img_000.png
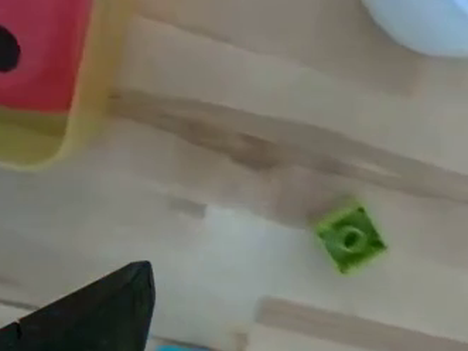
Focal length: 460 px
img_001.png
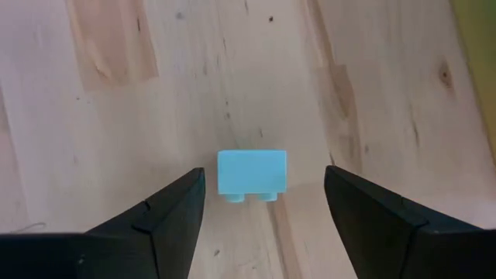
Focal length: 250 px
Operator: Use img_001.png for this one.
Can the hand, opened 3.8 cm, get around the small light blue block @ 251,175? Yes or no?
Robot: yes
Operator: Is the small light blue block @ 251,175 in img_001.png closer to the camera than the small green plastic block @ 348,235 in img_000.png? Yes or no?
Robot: yes
